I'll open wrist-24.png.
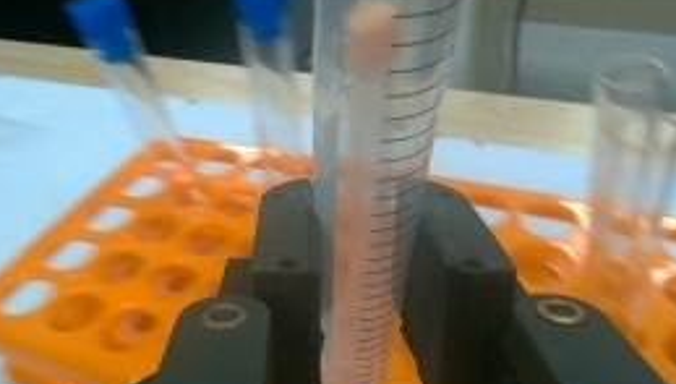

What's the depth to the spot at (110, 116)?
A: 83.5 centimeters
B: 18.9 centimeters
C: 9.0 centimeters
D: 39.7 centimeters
D
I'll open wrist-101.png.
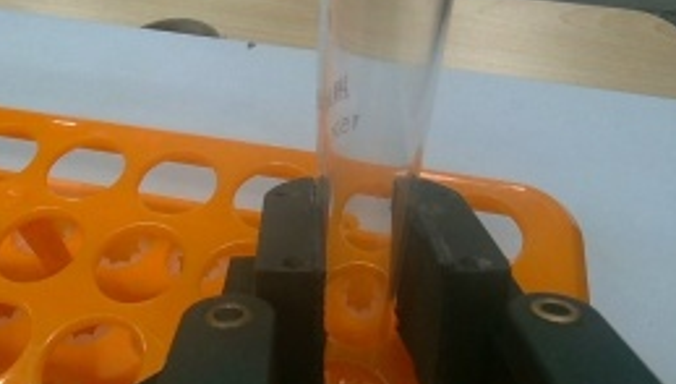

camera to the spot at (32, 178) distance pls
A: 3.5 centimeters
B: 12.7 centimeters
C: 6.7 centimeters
B
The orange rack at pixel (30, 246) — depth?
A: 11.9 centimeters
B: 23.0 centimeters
A
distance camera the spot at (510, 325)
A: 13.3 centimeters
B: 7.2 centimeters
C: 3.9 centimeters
B
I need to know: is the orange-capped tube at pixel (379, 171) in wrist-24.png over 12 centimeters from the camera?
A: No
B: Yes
A
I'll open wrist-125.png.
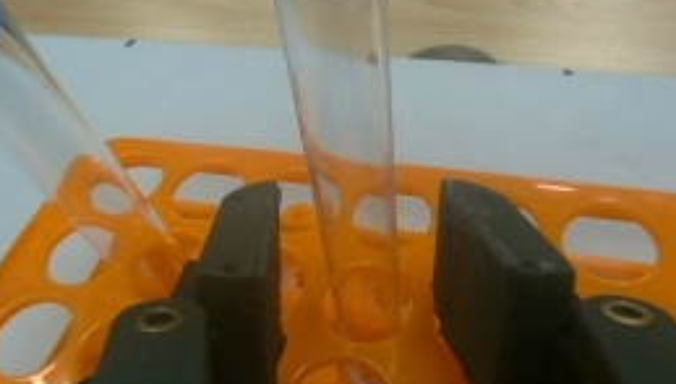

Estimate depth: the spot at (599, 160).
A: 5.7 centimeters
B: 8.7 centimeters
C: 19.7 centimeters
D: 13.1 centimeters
C
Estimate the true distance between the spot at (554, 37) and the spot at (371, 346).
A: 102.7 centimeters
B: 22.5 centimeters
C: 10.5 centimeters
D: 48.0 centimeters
B
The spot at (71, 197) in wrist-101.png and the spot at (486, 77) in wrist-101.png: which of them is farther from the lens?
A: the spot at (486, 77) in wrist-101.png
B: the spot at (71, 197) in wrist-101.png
A
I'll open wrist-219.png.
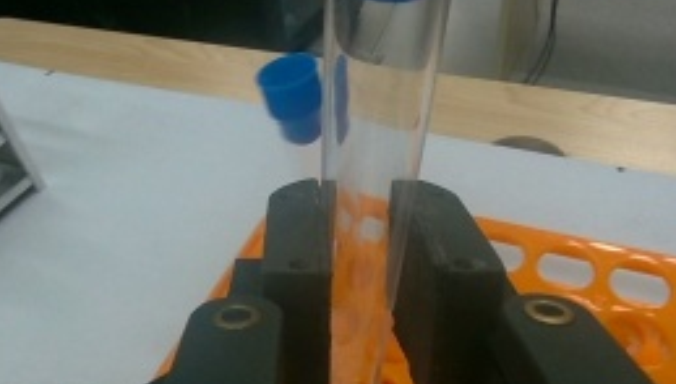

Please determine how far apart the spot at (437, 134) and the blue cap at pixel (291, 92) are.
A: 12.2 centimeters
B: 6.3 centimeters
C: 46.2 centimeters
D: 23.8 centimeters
D
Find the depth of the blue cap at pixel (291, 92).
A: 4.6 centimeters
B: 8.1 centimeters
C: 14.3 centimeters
C
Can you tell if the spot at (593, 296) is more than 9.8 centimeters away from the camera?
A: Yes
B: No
A
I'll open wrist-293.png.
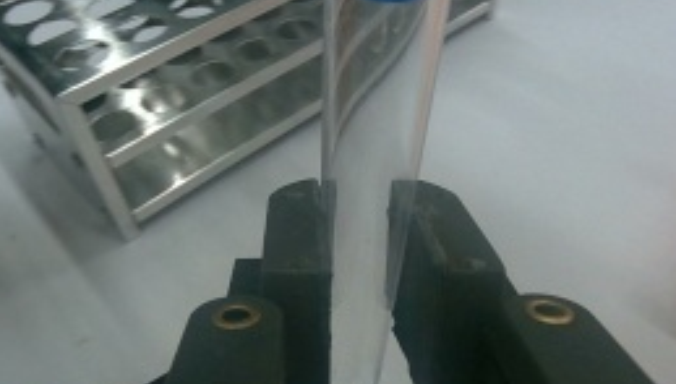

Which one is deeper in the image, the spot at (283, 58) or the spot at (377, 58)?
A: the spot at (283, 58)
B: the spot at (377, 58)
A
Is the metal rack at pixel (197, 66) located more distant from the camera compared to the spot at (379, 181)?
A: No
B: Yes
B
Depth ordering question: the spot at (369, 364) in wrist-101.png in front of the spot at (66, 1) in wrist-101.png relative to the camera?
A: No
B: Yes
B
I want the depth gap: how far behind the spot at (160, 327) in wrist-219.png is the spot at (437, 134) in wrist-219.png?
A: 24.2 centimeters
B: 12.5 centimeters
B
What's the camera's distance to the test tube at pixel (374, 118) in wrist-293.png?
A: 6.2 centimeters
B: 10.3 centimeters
A
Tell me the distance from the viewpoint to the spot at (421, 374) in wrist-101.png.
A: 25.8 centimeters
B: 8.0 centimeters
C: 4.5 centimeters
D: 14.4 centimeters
B
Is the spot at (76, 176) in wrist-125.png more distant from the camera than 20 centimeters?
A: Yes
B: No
B
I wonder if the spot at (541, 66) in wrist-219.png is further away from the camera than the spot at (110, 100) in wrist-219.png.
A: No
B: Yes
B
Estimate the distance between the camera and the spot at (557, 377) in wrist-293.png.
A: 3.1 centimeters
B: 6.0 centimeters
B
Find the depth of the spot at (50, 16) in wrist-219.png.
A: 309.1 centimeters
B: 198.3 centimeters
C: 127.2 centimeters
C
